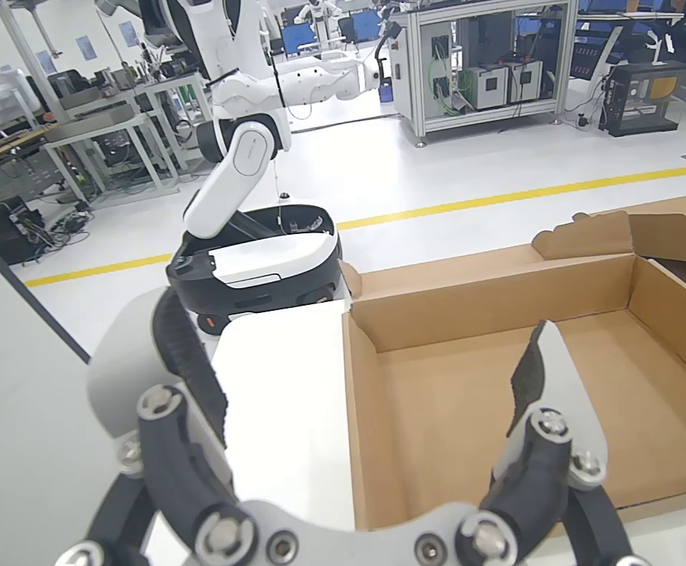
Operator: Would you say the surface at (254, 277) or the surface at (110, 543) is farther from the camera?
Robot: surface at (254, 277)
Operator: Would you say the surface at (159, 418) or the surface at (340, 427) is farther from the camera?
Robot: surface at (340, 427)
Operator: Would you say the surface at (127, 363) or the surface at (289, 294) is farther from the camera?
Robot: surface at (289, 294)
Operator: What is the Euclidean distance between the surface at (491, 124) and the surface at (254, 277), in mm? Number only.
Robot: 2746
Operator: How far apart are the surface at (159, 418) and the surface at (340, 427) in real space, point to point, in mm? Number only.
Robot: 295
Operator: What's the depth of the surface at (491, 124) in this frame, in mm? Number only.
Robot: 3066
